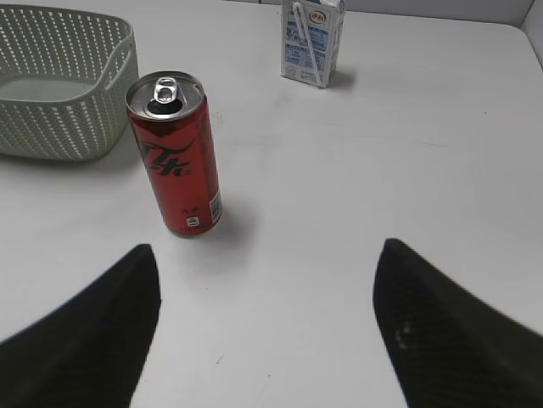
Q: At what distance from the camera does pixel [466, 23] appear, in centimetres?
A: ~60.4 cm
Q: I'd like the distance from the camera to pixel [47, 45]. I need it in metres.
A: ~0.469 m
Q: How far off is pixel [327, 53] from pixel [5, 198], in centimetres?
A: ~36.2 cm
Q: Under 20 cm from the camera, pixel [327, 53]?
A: Nope
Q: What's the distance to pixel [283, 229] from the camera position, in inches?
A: ~14.8 in
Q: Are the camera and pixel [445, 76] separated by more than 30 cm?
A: Yep
